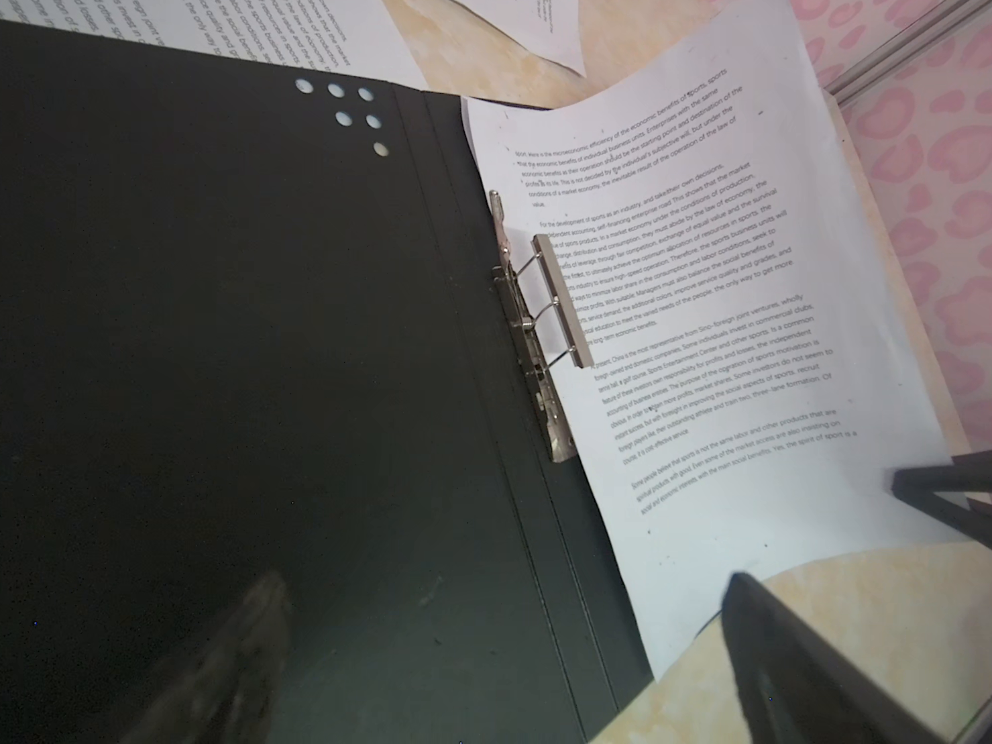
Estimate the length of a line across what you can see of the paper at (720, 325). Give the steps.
Physical span ≈ 19.0 cm
Opposite edges: (555, 384), (882, 268)
Span in the image = sqrt((882 - 555)^2 + (384 - 268)^2) = 347 px
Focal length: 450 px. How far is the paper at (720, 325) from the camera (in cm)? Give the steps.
Distance = focal length * physical span / span in the image = 450 * 19.0 / 347 = 24.6 cm
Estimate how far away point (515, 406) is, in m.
0.22
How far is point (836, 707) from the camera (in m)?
0.06
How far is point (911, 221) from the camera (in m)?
0.67
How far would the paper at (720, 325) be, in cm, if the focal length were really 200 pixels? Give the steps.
Distance = focal length * physical span / span in the image = 200 * 19.0 / 347 = 11.0 cm
